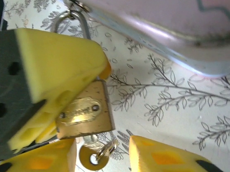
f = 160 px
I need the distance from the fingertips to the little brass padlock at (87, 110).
Roughly 2.8 centimetres.
